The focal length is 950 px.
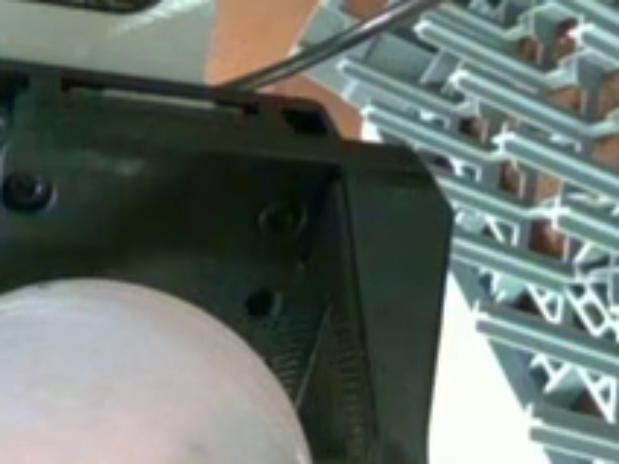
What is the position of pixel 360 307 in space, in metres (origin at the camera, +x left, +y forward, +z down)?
(-0.007, 0.137, 0.010)

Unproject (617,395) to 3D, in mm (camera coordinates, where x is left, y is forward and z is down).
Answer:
(-126, 400, 66)

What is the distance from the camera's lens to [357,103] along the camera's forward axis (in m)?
0.559

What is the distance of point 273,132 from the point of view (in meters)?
0.155

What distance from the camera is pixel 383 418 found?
0.418ft

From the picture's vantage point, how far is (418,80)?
56.4cm

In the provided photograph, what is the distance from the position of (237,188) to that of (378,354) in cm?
3.6

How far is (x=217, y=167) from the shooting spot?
0.148 m

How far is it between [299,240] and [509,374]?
0.979 ft

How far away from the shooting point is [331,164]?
15.1cm

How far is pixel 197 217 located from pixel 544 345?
0.262 meters

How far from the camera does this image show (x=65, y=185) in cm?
14.5

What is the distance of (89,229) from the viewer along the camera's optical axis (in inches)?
5.89

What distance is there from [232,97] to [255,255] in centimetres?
2.8

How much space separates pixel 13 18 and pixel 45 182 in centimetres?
2.8

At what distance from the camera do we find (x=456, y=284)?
485 millimetres

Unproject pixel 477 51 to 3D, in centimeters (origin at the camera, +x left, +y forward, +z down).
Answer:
(-8.5, 47.6, -9.2)
